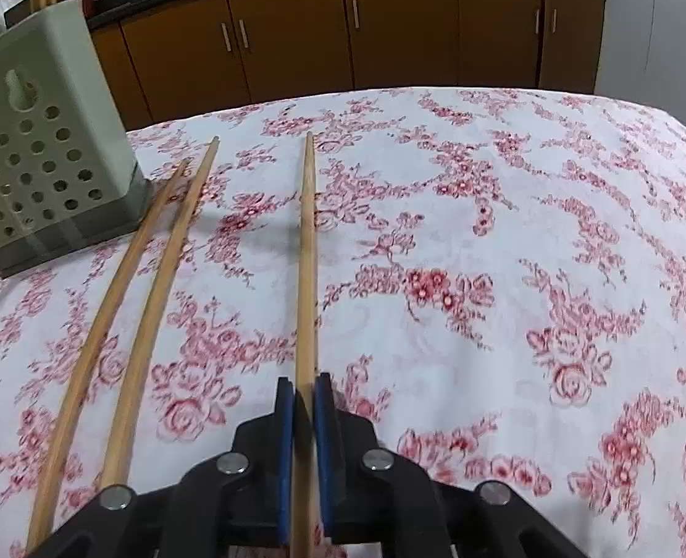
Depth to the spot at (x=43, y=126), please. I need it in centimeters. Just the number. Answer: 13.9
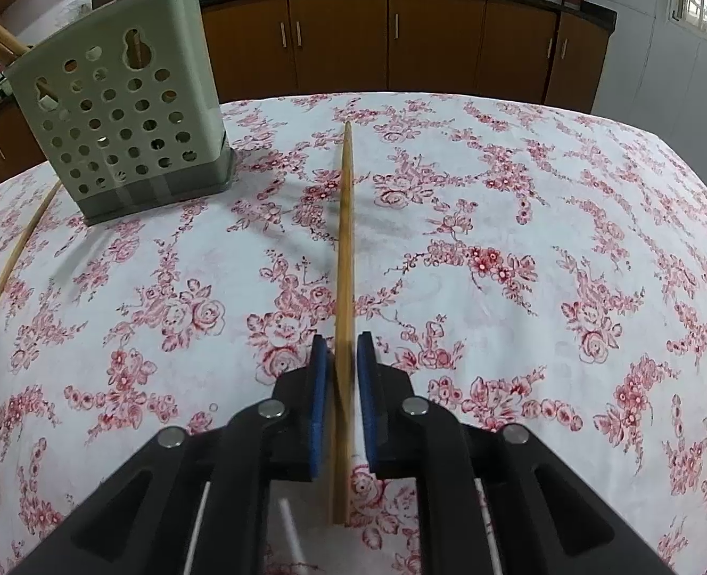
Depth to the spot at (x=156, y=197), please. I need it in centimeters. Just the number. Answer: 19.0
